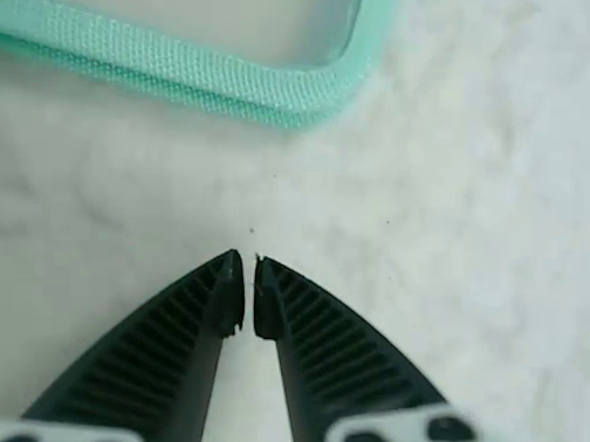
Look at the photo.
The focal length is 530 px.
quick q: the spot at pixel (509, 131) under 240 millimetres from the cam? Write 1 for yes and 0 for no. 1
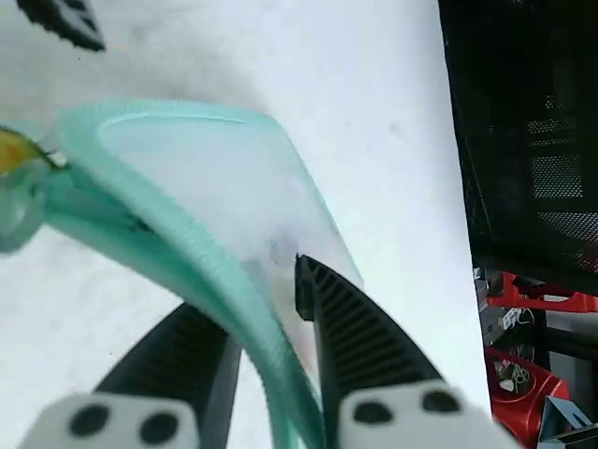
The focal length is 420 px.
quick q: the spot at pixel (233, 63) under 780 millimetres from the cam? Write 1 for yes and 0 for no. 1
